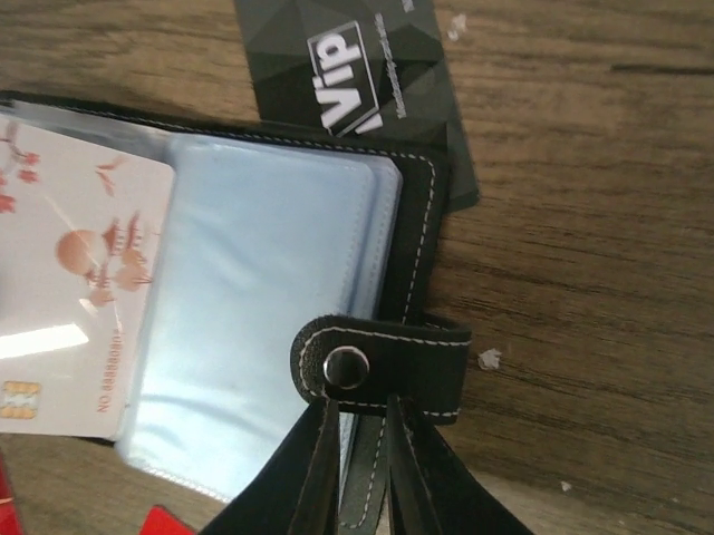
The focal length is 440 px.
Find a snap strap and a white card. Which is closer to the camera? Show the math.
Snap strap: pixel (350, 361), depth: about 9.2 cm
White card: pixel (83, 205), depth: about 11.5 cm
Depths: 9.2 < 11.5
Answer: snap strap
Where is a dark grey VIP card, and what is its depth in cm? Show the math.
Pixel: (348, 67)
Edge pixels: (272, 121), (450, 82)
Size in pixels = sqrt((450 - 272)^2 + (121 - 82)^2) = 182 px
Physical size: about 5.0 cm
Depth = focal length * physical size / size in pixels = 440 * 5.0 / 182 = 12.1 cm
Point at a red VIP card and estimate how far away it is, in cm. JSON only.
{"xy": [157, 517], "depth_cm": 13.6}
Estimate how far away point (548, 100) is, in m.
0.106
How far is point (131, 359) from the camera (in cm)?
13.0
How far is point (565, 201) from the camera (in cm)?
10.5
